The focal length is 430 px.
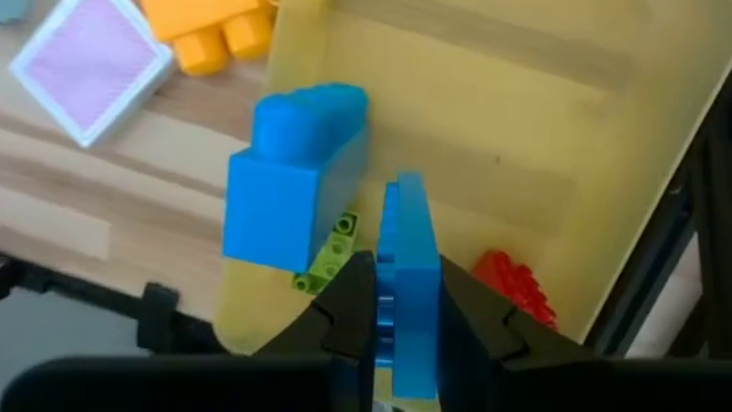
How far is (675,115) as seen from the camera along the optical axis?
23.7 centimetres

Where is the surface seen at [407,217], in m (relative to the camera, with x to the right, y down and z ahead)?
(0.011, 0.003, 0.118)

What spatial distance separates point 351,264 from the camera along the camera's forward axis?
98 mm

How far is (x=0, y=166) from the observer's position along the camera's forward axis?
0.995ft

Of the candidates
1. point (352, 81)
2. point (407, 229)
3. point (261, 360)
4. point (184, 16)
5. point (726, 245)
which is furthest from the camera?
point (352, 81)

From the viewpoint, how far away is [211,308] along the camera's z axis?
1.045 ft

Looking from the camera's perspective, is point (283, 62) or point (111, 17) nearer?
point (283, 62)

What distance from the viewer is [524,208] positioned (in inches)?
10.47

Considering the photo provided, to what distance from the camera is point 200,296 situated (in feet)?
1.038

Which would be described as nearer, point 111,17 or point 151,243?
point 111,17

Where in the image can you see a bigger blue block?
(294, 183)

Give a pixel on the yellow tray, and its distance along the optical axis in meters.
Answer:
[534,114], 0.248 meters

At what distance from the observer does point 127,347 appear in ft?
1.114

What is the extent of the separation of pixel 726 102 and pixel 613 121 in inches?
1.94

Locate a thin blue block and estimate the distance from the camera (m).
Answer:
[404, 227], 0.111 m

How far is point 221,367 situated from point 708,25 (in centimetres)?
28.8

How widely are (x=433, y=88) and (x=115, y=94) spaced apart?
0.626 ft

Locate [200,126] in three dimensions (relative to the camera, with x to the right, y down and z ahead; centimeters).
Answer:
(-10.7, -5.1, 27.6)

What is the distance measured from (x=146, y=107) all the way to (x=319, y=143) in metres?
0.186

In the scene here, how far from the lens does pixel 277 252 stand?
0.149m
